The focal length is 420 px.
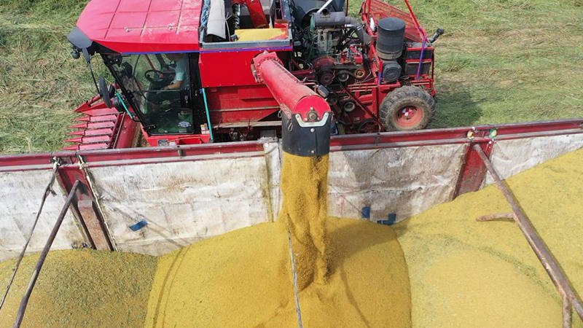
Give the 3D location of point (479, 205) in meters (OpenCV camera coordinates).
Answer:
(2.28, 0.51, 5.08)

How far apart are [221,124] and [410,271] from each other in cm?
307

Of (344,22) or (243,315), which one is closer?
(243,315)

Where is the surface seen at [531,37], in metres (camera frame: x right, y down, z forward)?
(5.86, -3.09, 10.23)

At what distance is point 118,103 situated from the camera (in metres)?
5.60

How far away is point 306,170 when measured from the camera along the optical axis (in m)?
3.72

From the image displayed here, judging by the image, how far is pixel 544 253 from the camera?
395cm

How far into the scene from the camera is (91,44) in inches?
190

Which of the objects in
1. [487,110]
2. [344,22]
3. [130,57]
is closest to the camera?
[130,57]

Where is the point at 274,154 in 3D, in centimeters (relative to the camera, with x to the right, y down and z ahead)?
(-19, -11, 468)

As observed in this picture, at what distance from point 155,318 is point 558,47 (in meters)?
10.3

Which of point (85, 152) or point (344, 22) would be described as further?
point (344, 22)

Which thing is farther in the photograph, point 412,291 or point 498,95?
point 498,95

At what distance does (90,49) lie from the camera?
486 centimetres

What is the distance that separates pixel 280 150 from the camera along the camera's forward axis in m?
4.66

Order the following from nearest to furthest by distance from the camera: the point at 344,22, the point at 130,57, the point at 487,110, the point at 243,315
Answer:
1. the point at 243,315
2. the point at 130,57
3. the point at 344,22
4. the point at 487,110

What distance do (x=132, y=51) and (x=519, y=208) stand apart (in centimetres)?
481

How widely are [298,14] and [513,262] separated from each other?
15.7 ft

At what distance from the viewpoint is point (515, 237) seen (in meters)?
4.60

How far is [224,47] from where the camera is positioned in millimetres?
5016

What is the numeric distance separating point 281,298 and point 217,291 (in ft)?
2.41

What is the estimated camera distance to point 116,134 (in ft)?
20.6

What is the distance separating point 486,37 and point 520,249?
7493 mm
